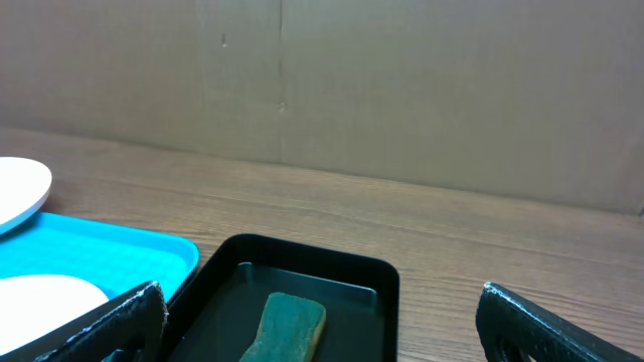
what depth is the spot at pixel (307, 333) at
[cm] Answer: approximately 26.8 centimetres
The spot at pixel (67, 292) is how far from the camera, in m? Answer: approximately 0.299 metres
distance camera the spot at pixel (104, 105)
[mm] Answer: approximately 675 millimetres
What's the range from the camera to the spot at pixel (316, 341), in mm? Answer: approximately 268 millimetres
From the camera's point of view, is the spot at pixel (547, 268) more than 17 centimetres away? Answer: yes
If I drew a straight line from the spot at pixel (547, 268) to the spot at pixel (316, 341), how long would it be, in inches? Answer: approximately 12.8 inches
